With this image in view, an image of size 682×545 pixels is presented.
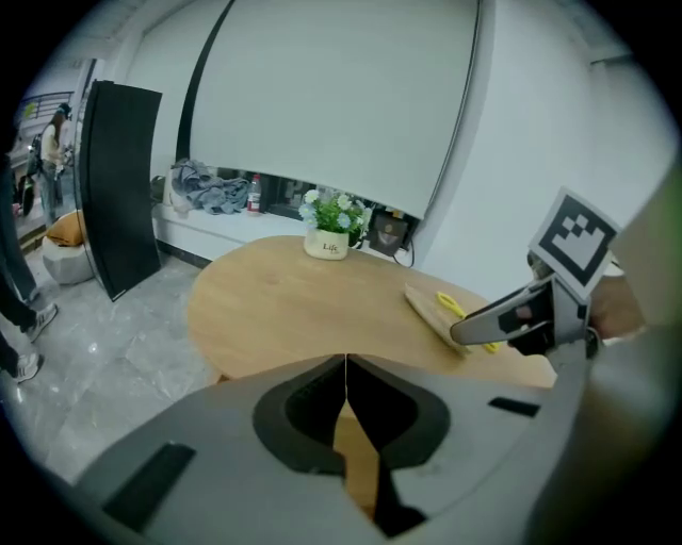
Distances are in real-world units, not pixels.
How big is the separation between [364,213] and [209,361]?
1.361 ft

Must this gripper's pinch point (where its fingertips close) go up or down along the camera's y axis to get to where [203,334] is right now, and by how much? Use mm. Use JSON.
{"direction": "down", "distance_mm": 25}

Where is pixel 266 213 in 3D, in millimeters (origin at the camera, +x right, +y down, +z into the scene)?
(-473, -374, 915)

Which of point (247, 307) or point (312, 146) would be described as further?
point (312, 146)

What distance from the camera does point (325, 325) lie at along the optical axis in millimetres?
241

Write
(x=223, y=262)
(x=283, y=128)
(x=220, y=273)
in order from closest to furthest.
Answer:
(x=220, y=273)
(x=223, y=262)
(x=283, y=128)

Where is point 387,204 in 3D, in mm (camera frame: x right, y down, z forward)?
(214, -331, 728)

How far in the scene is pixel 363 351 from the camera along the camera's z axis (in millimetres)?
215

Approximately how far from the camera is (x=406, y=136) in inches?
22.65

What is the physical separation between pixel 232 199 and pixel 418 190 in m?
1.03

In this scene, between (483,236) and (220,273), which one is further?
(483,236)

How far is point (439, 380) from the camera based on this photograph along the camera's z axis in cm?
6.4

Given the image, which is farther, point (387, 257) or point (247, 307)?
point (387, 257)

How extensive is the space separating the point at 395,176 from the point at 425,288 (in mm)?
542

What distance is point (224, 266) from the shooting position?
28.6 centimetres

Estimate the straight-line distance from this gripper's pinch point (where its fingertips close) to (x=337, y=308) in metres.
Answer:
0.17

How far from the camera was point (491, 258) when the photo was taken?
0.61m

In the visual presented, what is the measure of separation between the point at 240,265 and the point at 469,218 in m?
0.83

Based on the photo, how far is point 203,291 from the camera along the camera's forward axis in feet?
0.71

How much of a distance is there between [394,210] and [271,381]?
0.85m

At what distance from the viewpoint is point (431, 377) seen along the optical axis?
0.07 meters

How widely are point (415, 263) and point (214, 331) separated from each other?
0.81 metres

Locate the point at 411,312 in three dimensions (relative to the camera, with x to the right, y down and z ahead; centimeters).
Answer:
(15.1, 8.6, 33.1)

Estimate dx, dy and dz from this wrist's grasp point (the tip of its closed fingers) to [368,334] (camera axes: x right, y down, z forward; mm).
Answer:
(32, 45, 136)

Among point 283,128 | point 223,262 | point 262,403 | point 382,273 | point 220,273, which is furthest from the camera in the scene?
point 283,128

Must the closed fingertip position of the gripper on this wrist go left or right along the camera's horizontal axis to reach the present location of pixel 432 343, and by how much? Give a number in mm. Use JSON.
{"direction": "right", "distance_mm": 156}

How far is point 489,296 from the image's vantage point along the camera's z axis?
700 mm
